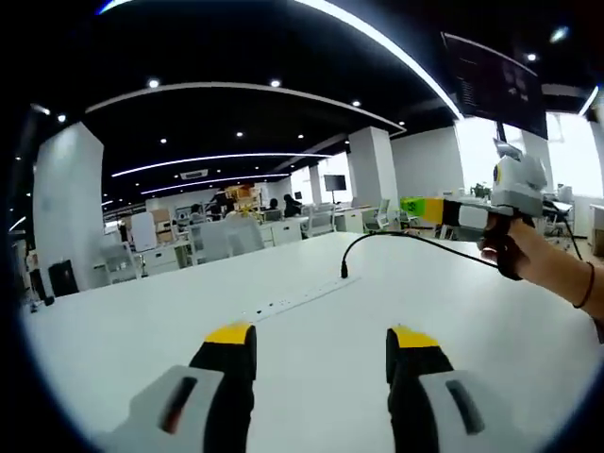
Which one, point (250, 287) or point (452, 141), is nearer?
point (250, 287)

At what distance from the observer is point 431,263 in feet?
1.560

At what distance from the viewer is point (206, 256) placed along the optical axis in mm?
1207

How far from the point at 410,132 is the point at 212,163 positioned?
5.417 m

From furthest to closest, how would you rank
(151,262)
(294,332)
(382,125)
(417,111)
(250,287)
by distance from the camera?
1. (382,125)
2. (417,111)
3. (151,262)
4. (250,287)
5. (294,332)

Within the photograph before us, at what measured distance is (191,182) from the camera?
4.954 meters

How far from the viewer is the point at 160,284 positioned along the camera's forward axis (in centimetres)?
53.7

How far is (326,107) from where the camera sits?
3232 mm

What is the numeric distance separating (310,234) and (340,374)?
2.552 m

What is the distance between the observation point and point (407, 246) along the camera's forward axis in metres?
0.682

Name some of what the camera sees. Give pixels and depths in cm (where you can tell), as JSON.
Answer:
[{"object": "black data cable", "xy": [421, 239]}, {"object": "socket strip", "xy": [294, 301], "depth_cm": 39.1}]

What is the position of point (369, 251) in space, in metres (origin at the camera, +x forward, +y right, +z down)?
(0.696, 0.187, 0.067)

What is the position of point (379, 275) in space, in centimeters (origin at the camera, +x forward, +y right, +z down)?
(46.9, 15.5, 10.4)

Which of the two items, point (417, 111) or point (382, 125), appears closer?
point (417, 111)

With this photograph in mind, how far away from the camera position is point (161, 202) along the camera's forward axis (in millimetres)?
4758

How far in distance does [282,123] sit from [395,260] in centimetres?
408.8

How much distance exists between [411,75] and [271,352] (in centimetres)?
357.4

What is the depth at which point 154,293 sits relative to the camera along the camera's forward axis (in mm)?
455
